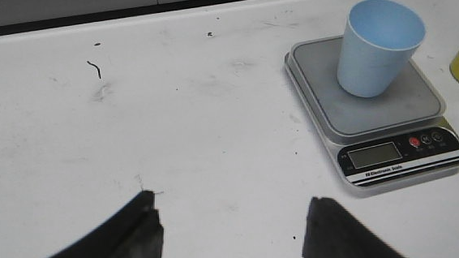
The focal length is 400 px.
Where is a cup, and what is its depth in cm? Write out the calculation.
Position in the image: (383, 34)
Endpoints: (344, 33), (405, 63)
Size in pixels = √((405 - 344)² + (63 - 33)²) = 68 px
Physical size ≈ 6.6 cm
Distance = focal length × physical size / size in pixels = 400 × 6.6 / 68 = 38.8 cm
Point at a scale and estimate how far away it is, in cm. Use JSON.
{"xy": [391, 140], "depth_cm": 42.8}
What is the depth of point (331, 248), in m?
0.101
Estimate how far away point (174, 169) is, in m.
0.418
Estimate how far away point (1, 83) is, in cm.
47.2
